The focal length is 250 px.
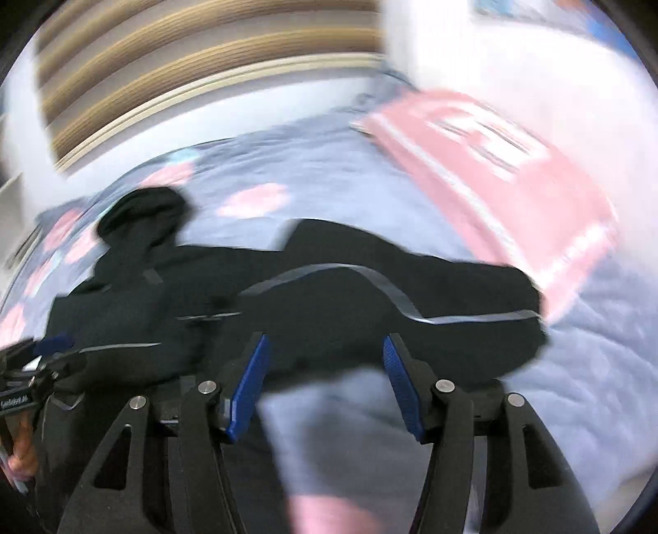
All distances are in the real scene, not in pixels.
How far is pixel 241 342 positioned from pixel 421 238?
0.296 metres

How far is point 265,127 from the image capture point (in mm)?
801

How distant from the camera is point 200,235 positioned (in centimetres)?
43.9

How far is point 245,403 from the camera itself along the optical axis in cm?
7.5

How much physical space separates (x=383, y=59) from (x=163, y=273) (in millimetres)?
960

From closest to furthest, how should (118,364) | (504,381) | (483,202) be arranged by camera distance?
(504,381), (118,364), (483,202)

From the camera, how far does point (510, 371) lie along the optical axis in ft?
0.699

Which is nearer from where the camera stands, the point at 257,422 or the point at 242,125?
the point at 257,422

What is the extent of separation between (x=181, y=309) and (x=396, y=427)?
11.63 inches

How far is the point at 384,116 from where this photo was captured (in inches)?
22.99

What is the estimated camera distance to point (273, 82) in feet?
2.221

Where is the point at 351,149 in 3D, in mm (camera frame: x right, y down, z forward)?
(62, -334, 620)

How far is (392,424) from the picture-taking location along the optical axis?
0.665 feet

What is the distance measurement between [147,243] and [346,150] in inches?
20.91

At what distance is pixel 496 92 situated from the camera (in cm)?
49.0

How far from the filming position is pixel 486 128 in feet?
1.247

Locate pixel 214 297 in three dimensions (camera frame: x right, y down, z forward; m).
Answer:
(-0.149, 0.030, 0.311)

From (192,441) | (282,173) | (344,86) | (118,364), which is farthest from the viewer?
(344,86)

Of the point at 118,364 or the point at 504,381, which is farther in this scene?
the point at 118,364

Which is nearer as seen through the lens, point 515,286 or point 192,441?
point 192,441

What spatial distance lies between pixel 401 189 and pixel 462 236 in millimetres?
167

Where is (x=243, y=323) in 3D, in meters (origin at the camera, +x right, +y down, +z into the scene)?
(-0.085, 0.050, 0.245)

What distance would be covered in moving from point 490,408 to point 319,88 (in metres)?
0.981
